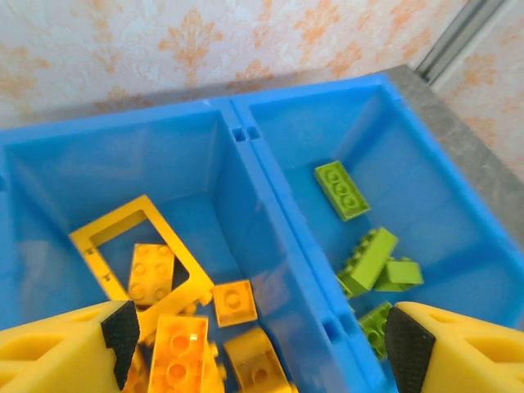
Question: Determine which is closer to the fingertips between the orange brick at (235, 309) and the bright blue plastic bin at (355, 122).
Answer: Go with the orange brick.

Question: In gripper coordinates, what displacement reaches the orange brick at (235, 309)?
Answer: The TCP reaches the orange brick at (235, 309) after a tool-frame translation of 22 millimetres left, 123 millimetres down and 126 millimetres forward.

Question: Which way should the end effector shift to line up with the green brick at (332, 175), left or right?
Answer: For the green brick at (332, 175), it's right.

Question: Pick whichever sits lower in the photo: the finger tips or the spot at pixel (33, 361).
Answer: The spot at pixel (33, 361) is lower in the photo.

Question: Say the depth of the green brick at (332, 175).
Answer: The green brick at (332, 175) sits about 350 millimetres away.

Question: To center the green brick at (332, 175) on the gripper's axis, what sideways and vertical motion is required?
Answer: In the gripper's frame, pointing the fingers straight at the green brick at (332, 175) calls for a shift of 75 millimetres right and 59 millimetres down.

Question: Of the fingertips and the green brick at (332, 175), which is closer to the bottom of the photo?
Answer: The fingertips are closer to the bottom edge than the green brick at (332, 175).

